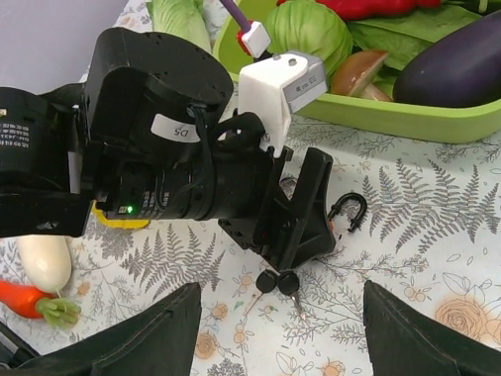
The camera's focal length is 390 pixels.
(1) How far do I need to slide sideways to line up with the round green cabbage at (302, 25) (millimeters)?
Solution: Right: 18 mm.
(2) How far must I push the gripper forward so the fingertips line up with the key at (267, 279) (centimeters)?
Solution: 15.0 cm.
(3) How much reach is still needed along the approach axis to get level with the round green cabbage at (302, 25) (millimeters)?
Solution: 333 mm.
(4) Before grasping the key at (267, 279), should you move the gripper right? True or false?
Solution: False.
